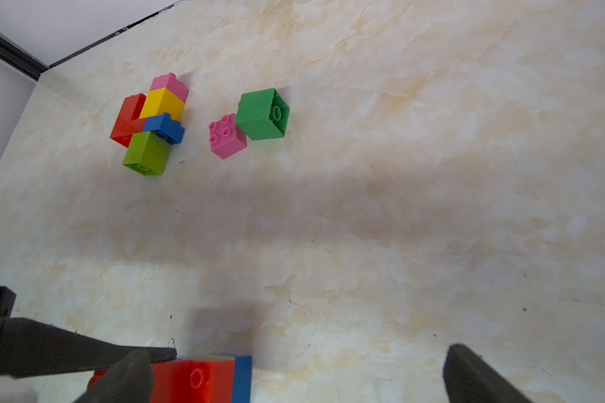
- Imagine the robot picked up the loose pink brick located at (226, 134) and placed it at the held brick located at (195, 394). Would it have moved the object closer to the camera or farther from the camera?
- Closer.
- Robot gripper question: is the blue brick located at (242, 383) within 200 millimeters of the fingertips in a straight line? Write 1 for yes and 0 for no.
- 1
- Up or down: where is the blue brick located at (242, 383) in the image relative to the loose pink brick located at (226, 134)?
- Down.
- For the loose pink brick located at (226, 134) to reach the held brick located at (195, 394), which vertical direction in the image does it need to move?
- Down.
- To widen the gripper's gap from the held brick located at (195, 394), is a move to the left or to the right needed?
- Right.
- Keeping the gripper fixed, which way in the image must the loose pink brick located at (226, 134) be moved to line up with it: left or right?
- Right.
